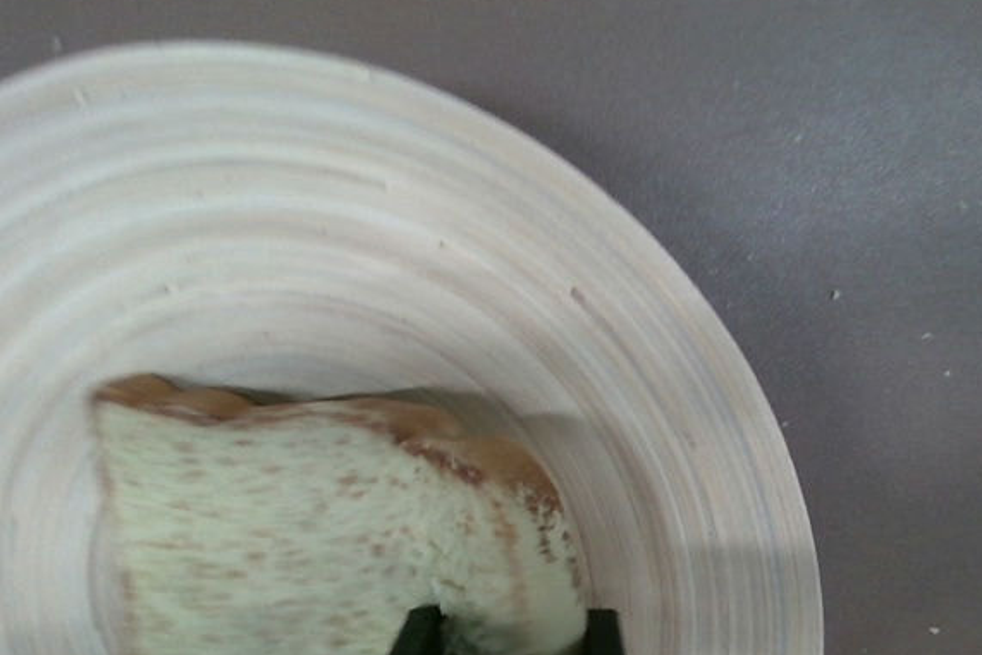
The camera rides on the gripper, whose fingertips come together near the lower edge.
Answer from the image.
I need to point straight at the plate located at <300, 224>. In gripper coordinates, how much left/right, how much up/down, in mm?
It's 52 mm left and 103 mm up.
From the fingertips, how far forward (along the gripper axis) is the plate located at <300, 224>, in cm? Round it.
About 1 cm.
